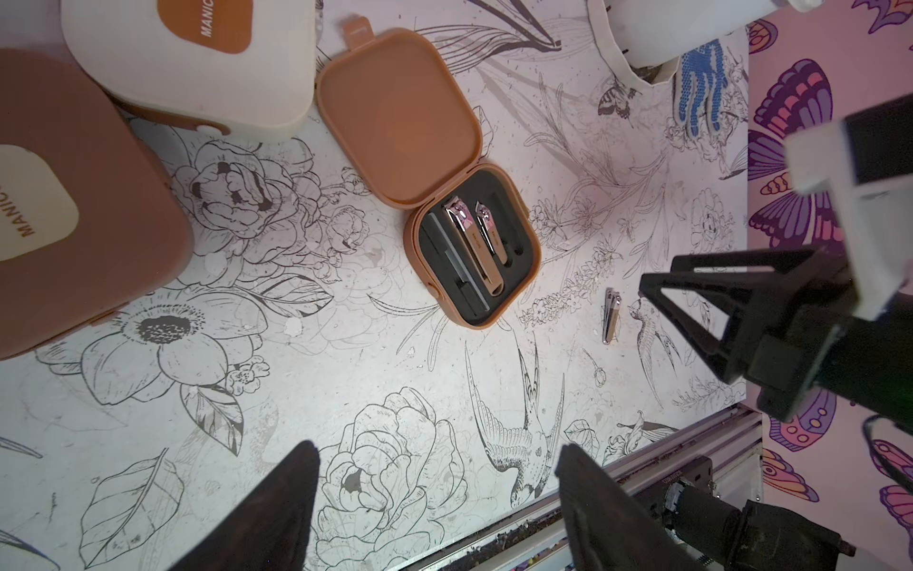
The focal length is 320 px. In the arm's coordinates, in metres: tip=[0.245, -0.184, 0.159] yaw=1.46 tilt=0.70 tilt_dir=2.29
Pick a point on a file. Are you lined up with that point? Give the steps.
File: pixel (451, 249)
Where the gripper would land if lowered straight down: (336, 363)
Offset right in the picture ≈ 0.083 m
Offset up in the picture ≈ 0.079 m
Picture right, in the arm's axes = (cos(yaw), sin(yaw)) = (cos(1.46), sin(1.46)) = (0.111, 0.994)
Picture up, in the arm's axes = (-sin(yaw), cos(yaw)) = (-0.994, 0.111)
Move = offset right × picture right + offset up × picture up = 0.083 × (0.111, 0.994) + 0.079 × (-0.994, 0.111) = (-0.069, 0.091) m
Goal = tip + move = (0.245, -0.184) + (-0.069, 0.091) = (0.176, -0.093) m
Distance to move = √((-0.069)² + 0.091²) = 0.114 m
Lined up (within 0.02 m)? 0.114 ≥ 0.02, so no
